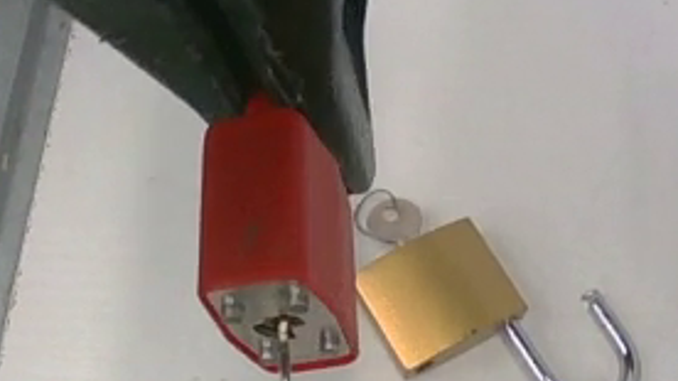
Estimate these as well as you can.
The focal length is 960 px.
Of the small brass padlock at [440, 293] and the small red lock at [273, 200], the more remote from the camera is the small brass padlock.
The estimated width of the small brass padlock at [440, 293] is 5 centimeters.
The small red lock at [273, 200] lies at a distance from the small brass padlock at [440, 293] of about 19 centimeters.
